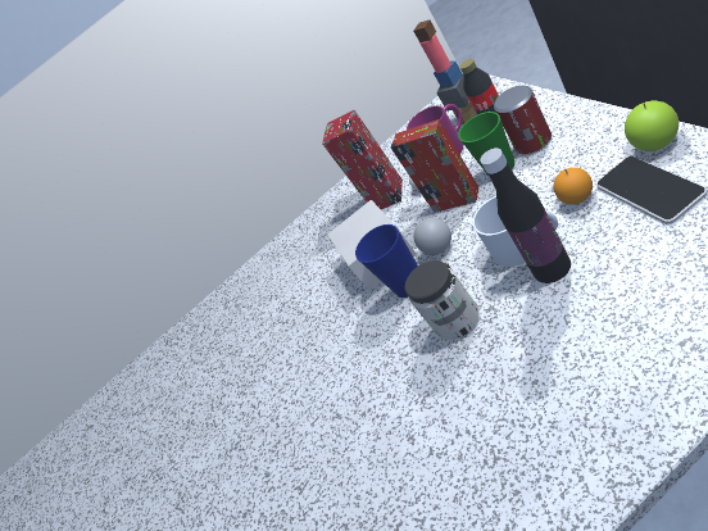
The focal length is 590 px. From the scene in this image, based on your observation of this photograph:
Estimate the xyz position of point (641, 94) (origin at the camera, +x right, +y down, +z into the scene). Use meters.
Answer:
(0.683, -0.405, 1.346)

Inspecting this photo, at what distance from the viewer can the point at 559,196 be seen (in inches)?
36.43

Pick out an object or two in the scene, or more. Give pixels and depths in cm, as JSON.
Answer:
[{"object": "phone", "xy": [652, 189], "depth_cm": 86.0}, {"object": "cylinder", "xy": [436, 54], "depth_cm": 117.4}, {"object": "jar", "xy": [441, 300], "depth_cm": 84.0}, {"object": "box", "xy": [435, 166], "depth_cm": 104.7}]

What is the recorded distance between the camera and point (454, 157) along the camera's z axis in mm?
1041

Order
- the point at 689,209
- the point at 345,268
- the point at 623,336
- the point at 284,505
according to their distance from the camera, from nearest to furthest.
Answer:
the point at 623,336 → the point at 689,209 → the point at 284,505 → the point at 345,268

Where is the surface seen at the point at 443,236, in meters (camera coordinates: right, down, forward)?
(0.155, -0.050, 1.009)

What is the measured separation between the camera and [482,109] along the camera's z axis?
1181 mm

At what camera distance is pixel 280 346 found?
3.721 ft

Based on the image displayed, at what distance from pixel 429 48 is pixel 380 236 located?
1.393ft

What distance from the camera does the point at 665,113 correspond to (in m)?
0.868

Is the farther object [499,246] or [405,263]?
[405,263]

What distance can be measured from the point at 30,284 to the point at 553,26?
134.9cm

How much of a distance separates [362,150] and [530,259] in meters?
0.442

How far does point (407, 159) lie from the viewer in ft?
3.459

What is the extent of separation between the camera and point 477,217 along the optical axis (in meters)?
0.944

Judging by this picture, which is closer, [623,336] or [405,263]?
[623,336]

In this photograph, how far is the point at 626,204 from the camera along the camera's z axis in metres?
0.880

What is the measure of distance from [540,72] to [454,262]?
1.736 meters
